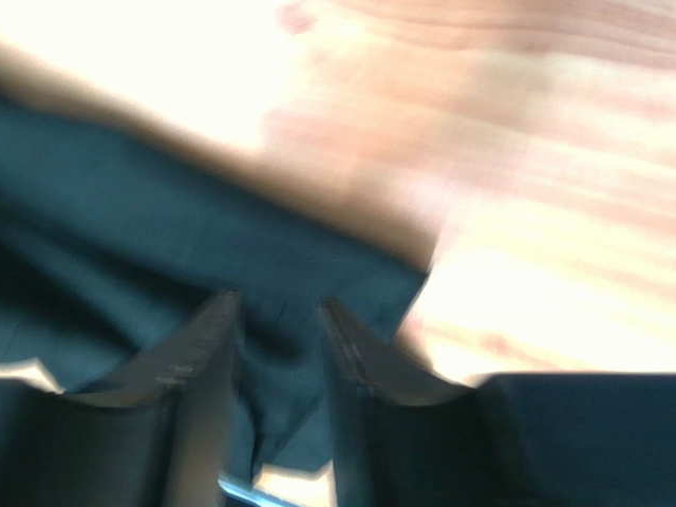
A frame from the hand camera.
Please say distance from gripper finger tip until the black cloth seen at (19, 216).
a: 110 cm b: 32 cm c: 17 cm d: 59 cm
c
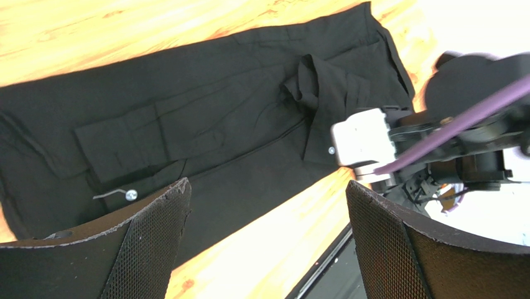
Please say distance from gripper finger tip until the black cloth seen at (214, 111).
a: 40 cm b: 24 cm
b
